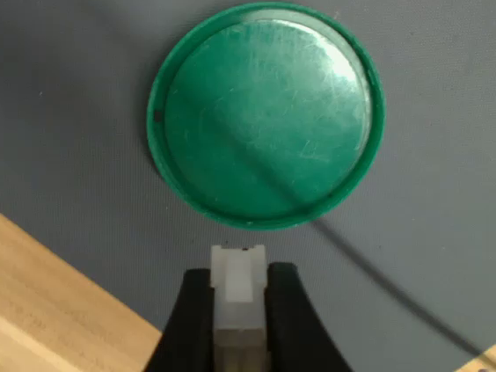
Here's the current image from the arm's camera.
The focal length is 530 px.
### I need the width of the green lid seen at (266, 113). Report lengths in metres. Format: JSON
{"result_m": 0.086}

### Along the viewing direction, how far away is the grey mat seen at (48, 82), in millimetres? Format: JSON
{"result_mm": 194}

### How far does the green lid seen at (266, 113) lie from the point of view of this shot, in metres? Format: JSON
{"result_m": 0.195}

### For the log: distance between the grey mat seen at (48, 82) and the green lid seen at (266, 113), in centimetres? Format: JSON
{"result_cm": 8.0}

